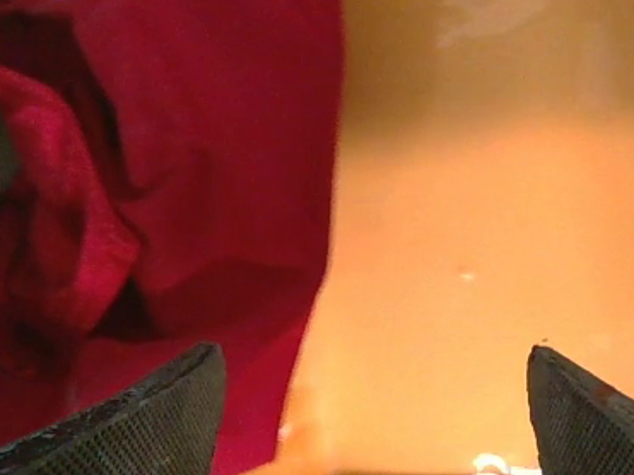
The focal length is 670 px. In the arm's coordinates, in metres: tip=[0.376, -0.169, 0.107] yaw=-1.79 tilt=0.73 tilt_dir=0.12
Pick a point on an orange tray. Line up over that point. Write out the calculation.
Orange tray: pixel (545, 185)
Going straight down, the gripper lands at: (441, 278)
Offset right in the image: about 0.036 m
Offset up in the image: about 0.034 m
Image right, in the arm's axes = (cos(yaw), sin(yaw)) = (cos(-1.79), sin(-1.79)) = (-0.217, -0.976)
Image up, in the arm's axes = (-sin(yaw), cos(yaw)) = (0.976, -0.217)
Move = offset right * image right + offset up * image up = 0.036 * (-0.217, -0.976) + 0.034 * (0.976, -0.217) = (0.025, -0.043) m
New position = tip + move = (0.376, -0.169) + (0.025, -0.043) = (0.401, -0.212) m
Distance to move = sqrt(0.025^2 + (-0.043)^2) = 0.050 m
Already lined up (within 0.02 m)? 0.050 >= 0.02, so no
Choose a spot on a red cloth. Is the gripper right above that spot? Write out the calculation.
Red cloth: pixel (159, 228)
Going straight down, the gripper lands at: (441, 278)
Offset right in the image: about -0.070 m
Offset up in the image: about 0.022 m
Image right, in the arm's axes = (cos(yaw), sin(yaw)) = (cos(-1.79), sin(-1.79)) = (-0.217, -0.976)
Image up, in the arm's axes = (-sin(yaw), cos(yaw)) = (0.976, -0.217)
Move = offset right * image right + offset up * image up = -0.070 * (-0.217, -0.976) + 0.022 * (0.976, -0.217) = (0.037, 0.064) m
New position = tip + move = (0.376, -0.169) + (0.037, 0.064) = (0.413, -0.105) m
Distance to move = sqrt(0.037^2 + 0.064^2) = 0.074 m
Lined up (within 0.02 m)? 0.074 >= 0.02, so no
